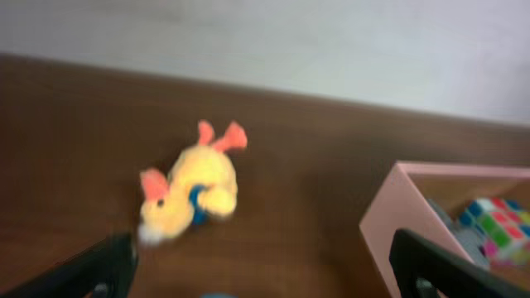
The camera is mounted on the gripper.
> If a scanner moves across this frame right to left, which of the colour cube seen at <493, 215> or the yellow plush toy gets scanned earlier?
A: the colour cube B: the yellow plush toy
A
> If I tell someone standing where the camera is to look right of the colour cube seen at <493, 215> to find the yellow plush toy, is that correct advice?
A: no B: yes
A
